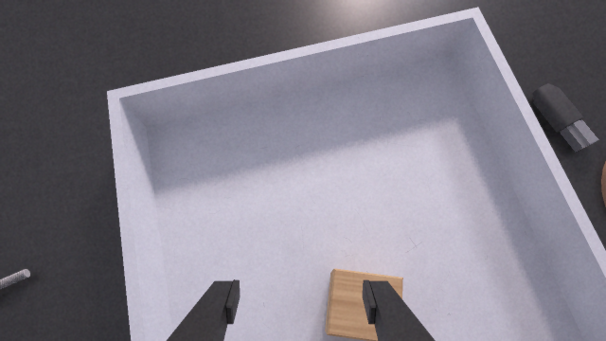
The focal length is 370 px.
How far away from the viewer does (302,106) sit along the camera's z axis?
0.235 metres

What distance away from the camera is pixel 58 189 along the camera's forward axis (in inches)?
8.74

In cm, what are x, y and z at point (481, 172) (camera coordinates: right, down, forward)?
(10.4, 0.1, 21.8)

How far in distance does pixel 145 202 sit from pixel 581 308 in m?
0.228

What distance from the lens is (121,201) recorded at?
18.0cm

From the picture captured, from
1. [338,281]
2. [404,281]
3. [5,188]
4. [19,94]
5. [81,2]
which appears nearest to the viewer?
[338,281]

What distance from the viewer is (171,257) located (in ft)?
0.673

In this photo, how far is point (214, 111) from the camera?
234 millimetres

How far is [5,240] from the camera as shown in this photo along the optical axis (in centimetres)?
21.3

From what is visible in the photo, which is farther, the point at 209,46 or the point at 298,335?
the point at 209,46

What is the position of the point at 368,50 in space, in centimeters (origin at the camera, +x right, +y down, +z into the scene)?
(3.8, -7.0, 21.7)

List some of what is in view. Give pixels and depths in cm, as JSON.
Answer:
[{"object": "bolt", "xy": [14, 278], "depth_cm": 19.8}, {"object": "tray", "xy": [354, 190], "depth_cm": 21.6}, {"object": "block", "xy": [351, 304], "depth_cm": 16.9}, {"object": "plug", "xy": [563, 116], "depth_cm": 22.0}]

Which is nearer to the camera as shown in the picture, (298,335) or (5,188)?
(298,335)

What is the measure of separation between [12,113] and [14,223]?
0.242 feet

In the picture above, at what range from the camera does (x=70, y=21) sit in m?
0.263

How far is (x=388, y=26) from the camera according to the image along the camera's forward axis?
0.258 metres

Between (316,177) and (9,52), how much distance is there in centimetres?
22.8
